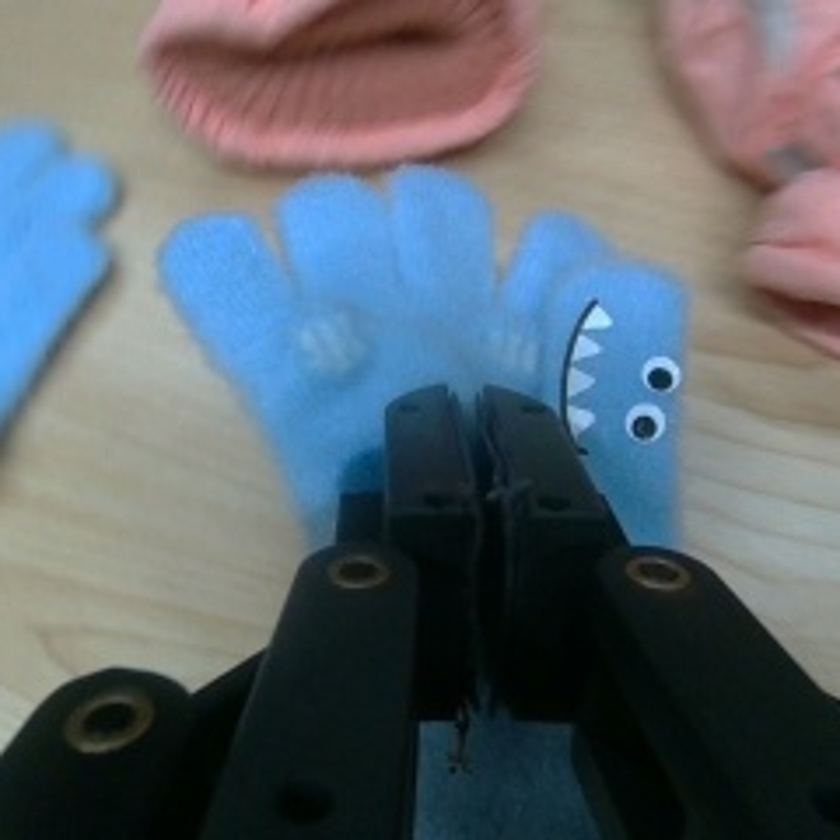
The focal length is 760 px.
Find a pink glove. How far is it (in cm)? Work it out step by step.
Location: (309, 82)
Edge pixels: (159, 84), (526, 84)
Apparent span = 526 - 159 = 367 px
Physical span ≈ 9.3 cm
Depth = focal length * physical span / apparent span = 760 * 9.3 / 367 = 19.3 cm
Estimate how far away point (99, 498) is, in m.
0.175
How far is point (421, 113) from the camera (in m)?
0.198
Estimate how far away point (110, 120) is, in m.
0.225
